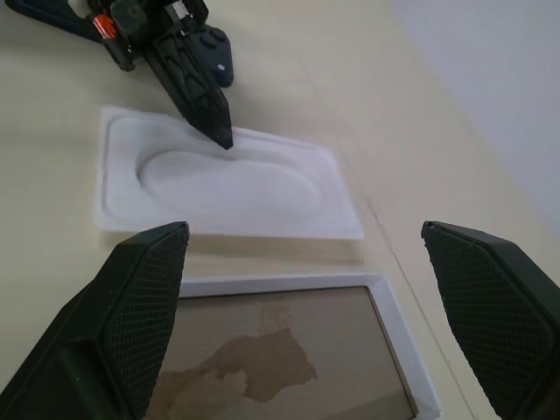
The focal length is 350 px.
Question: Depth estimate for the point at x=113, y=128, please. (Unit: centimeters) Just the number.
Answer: 22.1

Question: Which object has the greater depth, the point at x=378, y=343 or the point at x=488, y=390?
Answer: point at x=378, y=343

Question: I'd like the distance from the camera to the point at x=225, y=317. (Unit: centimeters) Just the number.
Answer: 18.3

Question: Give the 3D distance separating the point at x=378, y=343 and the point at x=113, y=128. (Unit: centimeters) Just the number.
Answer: 22.1

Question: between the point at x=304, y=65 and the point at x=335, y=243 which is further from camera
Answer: point at x=304, y=65

